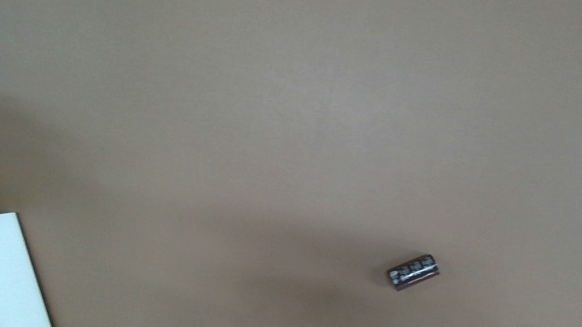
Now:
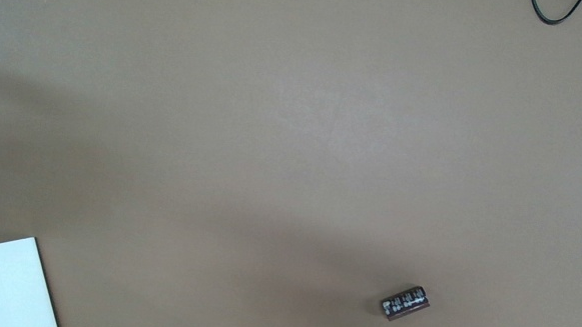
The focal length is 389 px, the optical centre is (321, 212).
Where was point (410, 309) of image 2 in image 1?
[419, 278]
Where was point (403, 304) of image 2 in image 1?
[411, 273]
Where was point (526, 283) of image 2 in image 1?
[539, 248]
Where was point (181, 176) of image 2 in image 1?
[172, 144]
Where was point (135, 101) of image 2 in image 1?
[119, 63]
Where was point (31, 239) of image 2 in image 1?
[12, 214]
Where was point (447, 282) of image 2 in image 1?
[457, 249]
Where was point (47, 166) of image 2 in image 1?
[26, 137]
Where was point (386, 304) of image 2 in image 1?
[393, 274]
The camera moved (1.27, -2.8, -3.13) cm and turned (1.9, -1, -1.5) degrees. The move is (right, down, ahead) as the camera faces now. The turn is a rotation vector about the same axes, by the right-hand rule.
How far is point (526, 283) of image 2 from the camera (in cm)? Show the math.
In image 1: (539, 248)
Lens distortion: small
Without the rotation = (539, 248) rotated by (-1.9, 1, 1.5) degrees = (548, 267)
Shift in x = 548 - 526 = 22 px
Pixels from centre = 548 - 321 = 227 px
Depth = (focal length * move right - pixels from centre * move ahead) / shift = (389 * 1.27 - 227 * (-3.13)) / 22 = (494.03 - (-710.51)) / 22 = 1204.54 / 22 = 54.8 cm
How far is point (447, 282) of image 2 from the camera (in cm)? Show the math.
In image 1: (457, 249)
Lens distortion: small
Without the rotation = (457, 249) rotated by (-1.9, 1, 1.5) degrees = (464, 266)
Shift in x = 464 - 447 = 17 px
Pixels from centre = 464 - 321 = 143 px
Depth = (focal length * move right - pixels from centre * move ahead) / shift = (389 * 1.27 - 143 * (-3.13)) / 17 = (494.03 - (-447.59)) / 17 = 941.62 / 17 = 55.4 cm
